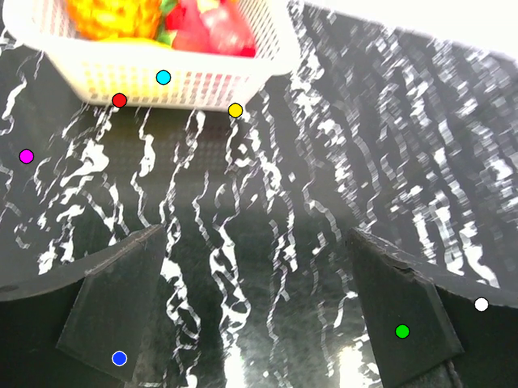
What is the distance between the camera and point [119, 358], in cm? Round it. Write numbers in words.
Ten centimetres
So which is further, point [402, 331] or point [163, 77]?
Point [163, 77]
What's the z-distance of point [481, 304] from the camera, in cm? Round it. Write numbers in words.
Six centimetres
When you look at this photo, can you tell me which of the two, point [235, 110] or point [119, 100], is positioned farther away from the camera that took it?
Point [235, 110]
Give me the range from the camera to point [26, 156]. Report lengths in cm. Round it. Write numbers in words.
Thirty-one centimetres
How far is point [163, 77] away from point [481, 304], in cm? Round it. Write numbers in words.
Thirty-two centimetres
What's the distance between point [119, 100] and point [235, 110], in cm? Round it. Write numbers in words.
Fourteen centimetres
